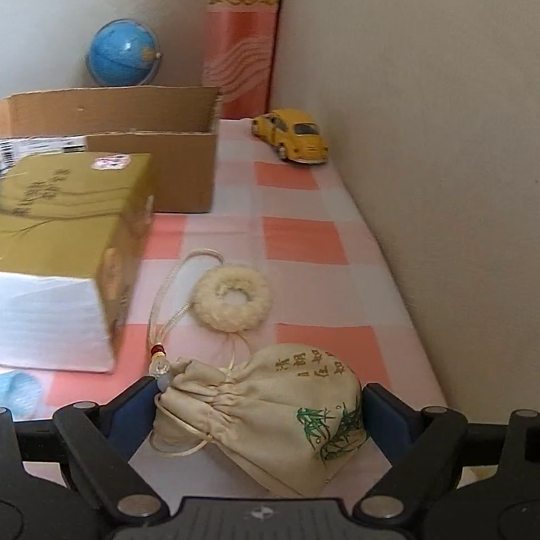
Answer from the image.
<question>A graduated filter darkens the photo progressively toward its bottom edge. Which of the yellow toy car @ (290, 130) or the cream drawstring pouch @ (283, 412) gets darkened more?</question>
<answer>the cream drawstring pouch</answer>
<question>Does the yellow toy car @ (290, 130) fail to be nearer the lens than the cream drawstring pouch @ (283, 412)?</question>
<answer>yes</answer>
